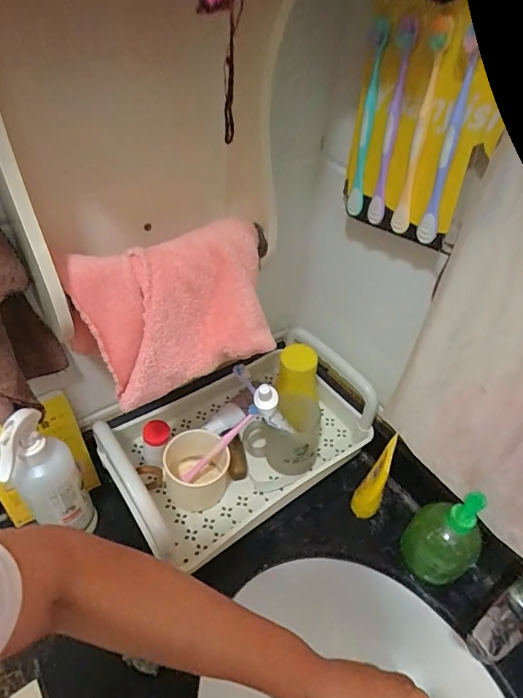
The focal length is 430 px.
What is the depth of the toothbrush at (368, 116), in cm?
45.8
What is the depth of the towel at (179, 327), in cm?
43.2
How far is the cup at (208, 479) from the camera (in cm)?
58.7
